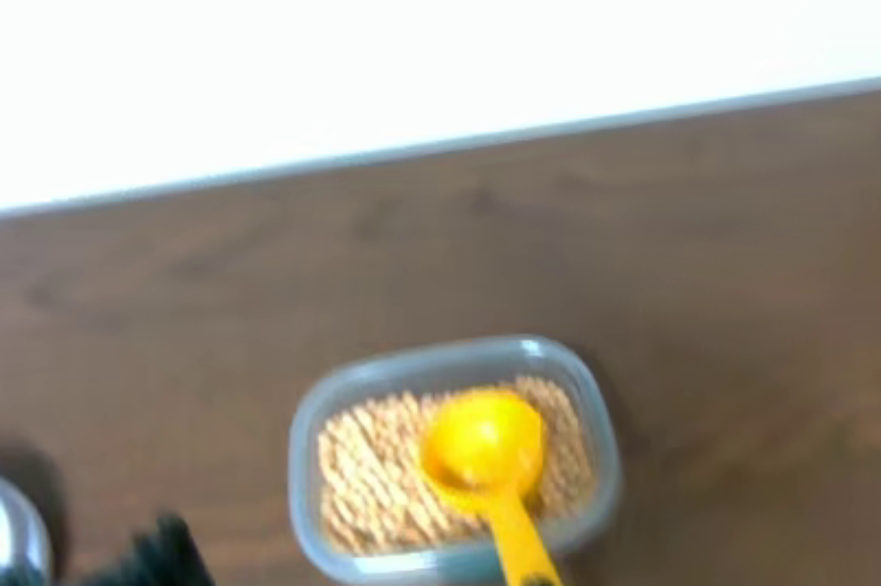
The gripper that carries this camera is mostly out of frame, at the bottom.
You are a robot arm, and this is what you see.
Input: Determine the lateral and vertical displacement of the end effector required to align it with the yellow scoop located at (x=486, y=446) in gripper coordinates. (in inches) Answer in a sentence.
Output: Move 1.1 in to the left and 6.0 in down.
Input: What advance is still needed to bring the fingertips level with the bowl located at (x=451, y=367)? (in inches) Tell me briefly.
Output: 10.8 in or so.
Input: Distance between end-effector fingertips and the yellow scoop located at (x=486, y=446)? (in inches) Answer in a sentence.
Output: It measures 11.4 in.
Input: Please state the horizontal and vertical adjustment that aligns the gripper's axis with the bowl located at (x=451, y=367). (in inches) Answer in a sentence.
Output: The alignment correction needed for the bowl located at (x=451, y=367) in the gripper's frame is 1.9 in to the left and 4.8 in down.
